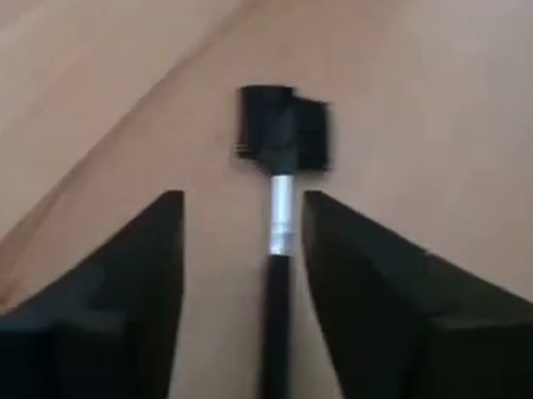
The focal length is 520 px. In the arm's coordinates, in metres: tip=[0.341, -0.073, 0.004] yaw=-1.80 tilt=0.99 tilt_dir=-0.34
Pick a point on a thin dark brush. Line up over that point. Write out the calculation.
Thin dark brush: pixel (275, 254)
Spot straight below the gripper: (233, 243)
Error right in the image ≈ 0.009 m
Error up in the image ≈ -0.003 m
Image right, in the arm's axes = (cos(yaw), sin(yaw)) = (cos(-1.80), sin(-1.80)) = (-0.227, -0.974)
Image up, in the arm's axes = (-sin(yaw), cos(yaw)) = (0.974, -0.227)
Move = error right × image right + error up × image up = 0.009 × (-0.227, -0.974) + (-0.003) × (0.974, -0.227) = (-0.005, -0.008) m
Goal = tip + move = (0.341, -0.073) + (-0.005, -0.008) = (0.336, -0.081) m
Distance to move = √((-0.005)² + (-0.008)²) = 0.009 m
Lined up before the move (within 0.02 m)? 0.009 < 0.02, so yes
